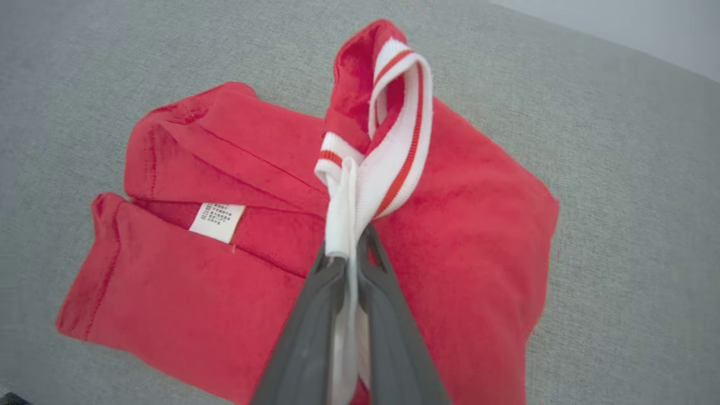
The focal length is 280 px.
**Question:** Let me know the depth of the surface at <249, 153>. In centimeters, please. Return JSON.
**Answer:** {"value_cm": 16.8}

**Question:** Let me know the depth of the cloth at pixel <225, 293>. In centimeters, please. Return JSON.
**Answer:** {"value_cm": 15.8}

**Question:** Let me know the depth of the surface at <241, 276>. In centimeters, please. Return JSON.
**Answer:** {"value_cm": 16.1}

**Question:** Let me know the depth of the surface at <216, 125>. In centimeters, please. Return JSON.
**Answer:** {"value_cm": 16.8}

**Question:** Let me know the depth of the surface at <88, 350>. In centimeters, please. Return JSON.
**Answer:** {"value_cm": 16.1}

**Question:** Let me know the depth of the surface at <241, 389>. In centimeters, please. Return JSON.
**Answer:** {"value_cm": 14.7}

